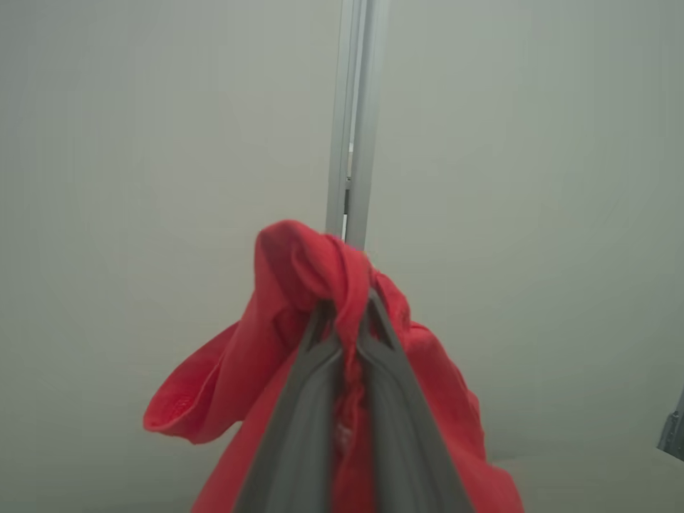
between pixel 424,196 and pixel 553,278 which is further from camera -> pixel 553,278
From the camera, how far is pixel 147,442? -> around 0.588m
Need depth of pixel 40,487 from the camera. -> around 0.556m
